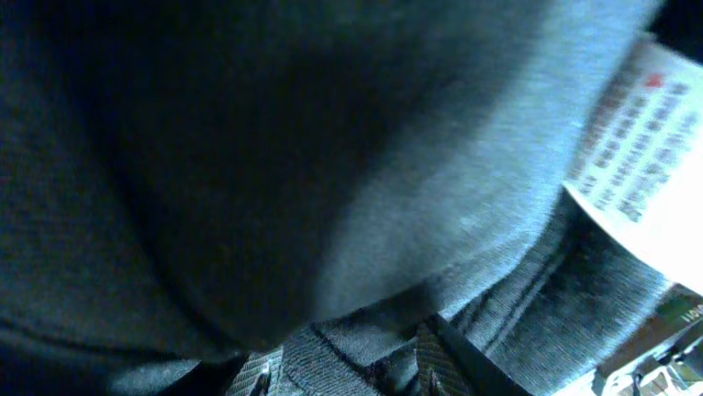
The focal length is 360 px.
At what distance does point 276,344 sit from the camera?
0.282 feet

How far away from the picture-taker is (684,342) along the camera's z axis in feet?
0.916

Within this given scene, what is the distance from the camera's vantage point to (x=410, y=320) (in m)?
0.100

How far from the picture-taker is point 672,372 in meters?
0.292

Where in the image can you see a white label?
(644, 165)

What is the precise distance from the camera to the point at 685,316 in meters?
0.279

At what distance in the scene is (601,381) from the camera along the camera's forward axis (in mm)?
292

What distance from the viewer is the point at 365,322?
0.324ft
